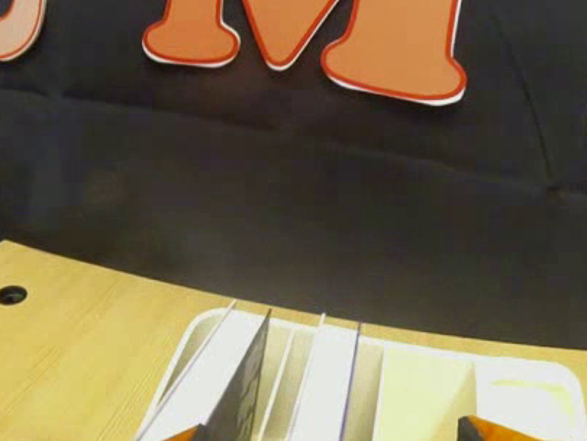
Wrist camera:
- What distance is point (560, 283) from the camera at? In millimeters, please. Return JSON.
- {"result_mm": 555}
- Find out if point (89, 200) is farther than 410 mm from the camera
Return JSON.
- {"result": true}
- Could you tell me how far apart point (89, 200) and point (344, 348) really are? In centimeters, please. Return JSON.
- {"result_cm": 50}
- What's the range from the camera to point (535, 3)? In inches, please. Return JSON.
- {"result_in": 15}
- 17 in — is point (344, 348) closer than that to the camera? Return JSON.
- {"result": true}
